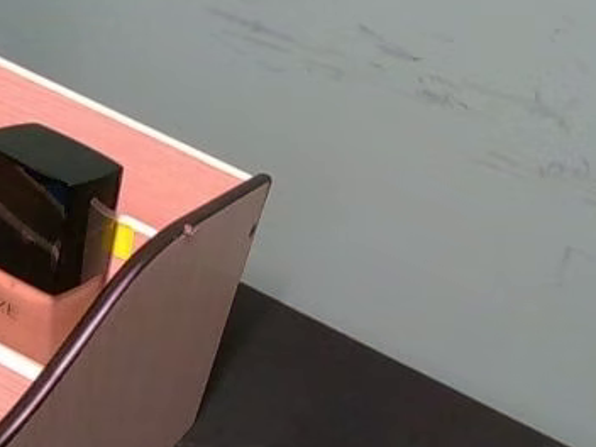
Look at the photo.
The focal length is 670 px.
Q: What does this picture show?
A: It shows the end of a small shelf or organizer with a pinkish interior, holding an item with a black top, on a dark surface against a pale grey wall.
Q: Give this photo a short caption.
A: Shelf corner beside a grey wall
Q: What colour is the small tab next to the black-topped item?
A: The small tab is yellow.
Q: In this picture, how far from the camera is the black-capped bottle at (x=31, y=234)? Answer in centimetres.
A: 20.9 cm.
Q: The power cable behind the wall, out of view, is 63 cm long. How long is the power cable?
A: 63 cm
